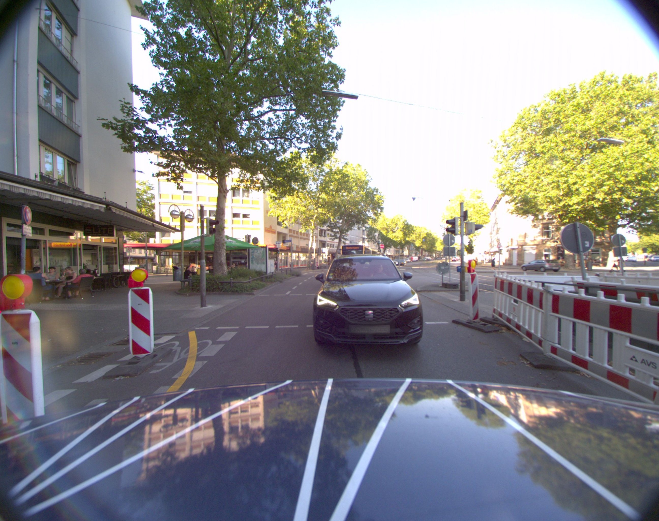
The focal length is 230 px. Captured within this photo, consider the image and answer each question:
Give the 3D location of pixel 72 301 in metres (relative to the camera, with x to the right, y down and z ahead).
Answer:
(-10.15, 1.51, 9.10)

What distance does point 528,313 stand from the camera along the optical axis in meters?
3.65

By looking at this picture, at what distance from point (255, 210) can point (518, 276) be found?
1200 inches

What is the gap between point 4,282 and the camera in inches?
316

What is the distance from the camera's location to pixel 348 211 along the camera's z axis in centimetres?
4533

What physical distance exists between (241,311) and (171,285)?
1103 centimetres

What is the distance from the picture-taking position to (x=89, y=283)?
917 centimetres

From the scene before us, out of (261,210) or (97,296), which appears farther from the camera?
(261,210)

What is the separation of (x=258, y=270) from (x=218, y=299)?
16.3 ft

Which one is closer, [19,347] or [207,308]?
[19,347]

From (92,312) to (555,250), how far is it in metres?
53.9

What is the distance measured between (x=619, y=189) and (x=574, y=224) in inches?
216

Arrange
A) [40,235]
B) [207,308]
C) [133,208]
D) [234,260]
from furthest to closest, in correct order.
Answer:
[234,260] → [133,208] → [40,235] → [207,308]

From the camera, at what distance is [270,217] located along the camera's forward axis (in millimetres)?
34137

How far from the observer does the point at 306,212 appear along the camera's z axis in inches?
1173

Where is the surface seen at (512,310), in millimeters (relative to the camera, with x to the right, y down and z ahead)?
(3389, 875, 4304)

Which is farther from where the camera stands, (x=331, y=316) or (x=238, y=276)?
(x=238, y=276)

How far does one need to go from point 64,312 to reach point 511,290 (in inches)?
484

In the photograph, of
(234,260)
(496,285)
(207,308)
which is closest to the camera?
(496,285)

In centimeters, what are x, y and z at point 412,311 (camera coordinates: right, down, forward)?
(128, 77, 366)

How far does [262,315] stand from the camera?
7120 millimetres

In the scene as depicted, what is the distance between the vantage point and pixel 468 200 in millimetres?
50975

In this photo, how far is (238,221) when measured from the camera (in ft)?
102
